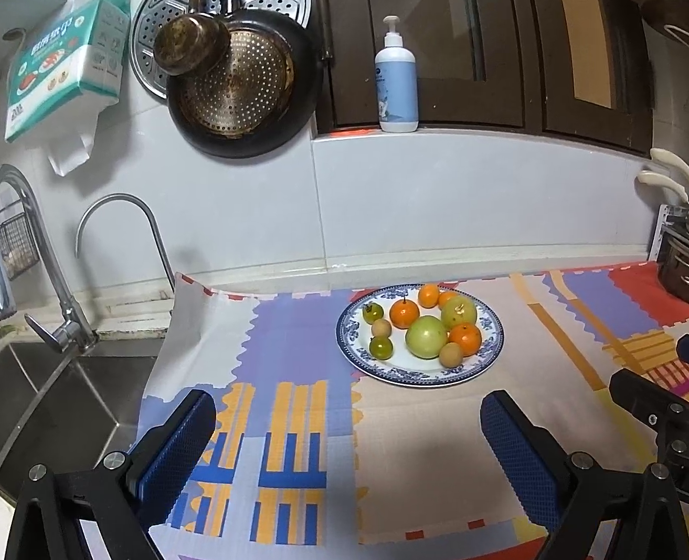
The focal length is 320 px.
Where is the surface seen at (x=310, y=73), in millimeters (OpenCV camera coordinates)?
(-46, -275, 365)

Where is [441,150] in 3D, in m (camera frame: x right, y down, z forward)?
(0.143, -0.195, 0.440)

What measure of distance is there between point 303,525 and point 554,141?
637mm

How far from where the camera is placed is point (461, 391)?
320mm

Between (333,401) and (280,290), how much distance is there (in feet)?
0.810

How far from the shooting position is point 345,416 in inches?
12.18

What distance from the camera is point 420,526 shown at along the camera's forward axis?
0.638ft

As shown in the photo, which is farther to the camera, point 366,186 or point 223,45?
point 366,186

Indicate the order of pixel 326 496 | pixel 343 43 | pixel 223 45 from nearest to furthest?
1. pixel 326 496
2. pixel 223 45
3. pixel 343 43

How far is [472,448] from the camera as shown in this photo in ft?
0.835

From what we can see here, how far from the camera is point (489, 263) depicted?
1.664ft

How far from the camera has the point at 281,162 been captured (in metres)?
0.448

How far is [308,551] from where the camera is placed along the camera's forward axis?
182mm

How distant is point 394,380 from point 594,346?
296 millimetres

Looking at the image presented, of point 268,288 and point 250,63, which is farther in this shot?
point 268,288

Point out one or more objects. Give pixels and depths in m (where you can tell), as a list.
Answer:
- pump bottle (396,81): 0.396 m
- steel sink (37,406)
- blue-and-white patterned plate (493,348): 0.359 m

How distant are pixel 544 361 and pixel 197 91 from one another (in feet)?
1.887

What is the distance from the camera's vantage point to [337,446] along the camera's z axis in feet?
0.909
